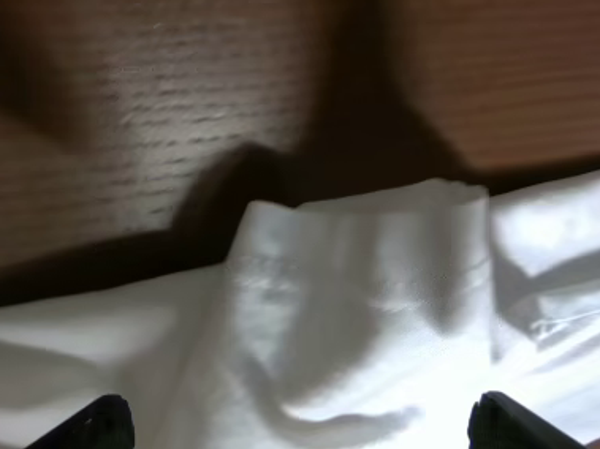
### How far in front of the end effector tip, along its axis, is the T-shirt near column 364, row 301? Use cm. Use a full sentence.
The approach depth from the fingertips to the T-shirt near column 364, row 301 is about 4.0 centimetres.

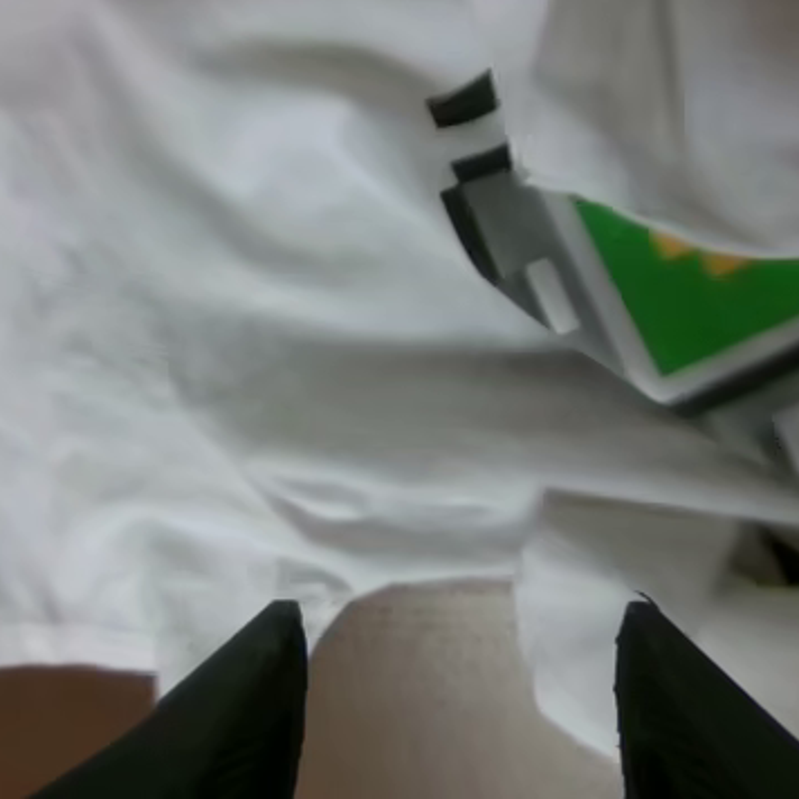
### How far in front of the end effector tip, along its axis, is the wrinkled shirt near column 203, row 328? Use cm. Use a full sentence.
The approach depth from the fingertips to the wrinkled shirt near column 203, row 328 is about 13.7 centimetres.

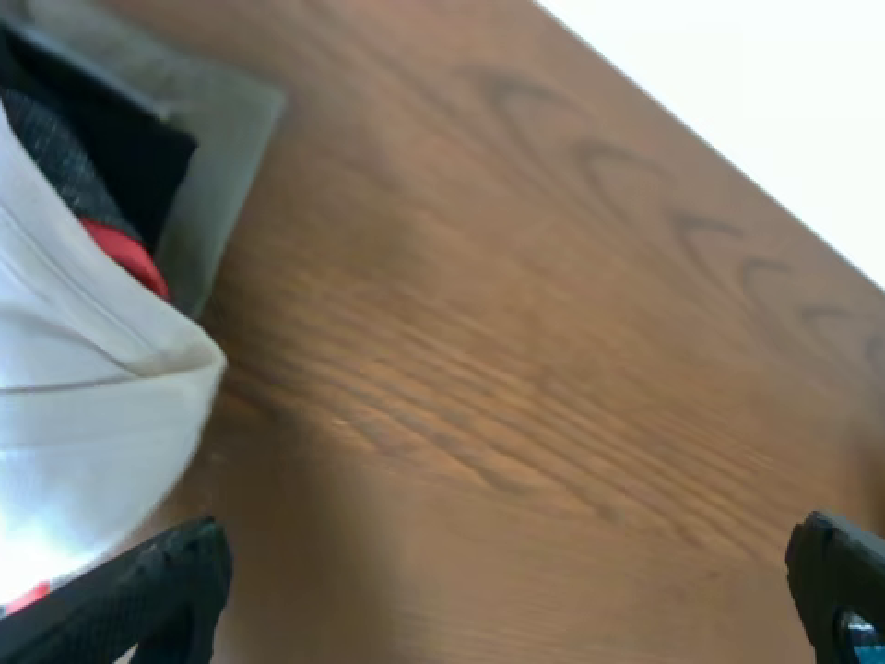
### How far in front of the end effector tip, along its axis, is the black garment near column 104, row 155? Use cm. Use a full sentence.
The approach depth from the fingertips to the black garment near column 104, row 155 is about 15.1 centimetres.

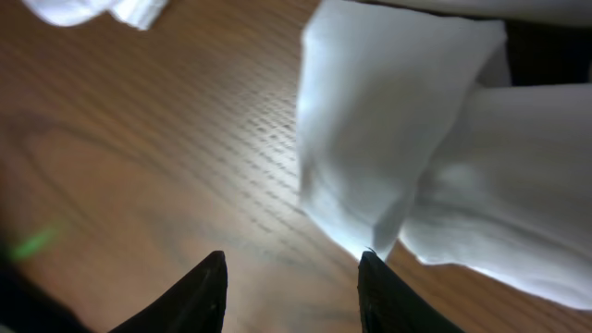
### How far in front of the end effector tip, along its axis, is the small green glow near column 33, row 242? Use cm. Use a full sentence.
The approach depth from the fingertips to the small green glow near column 33, row 242 is about 11.2 centimetres.

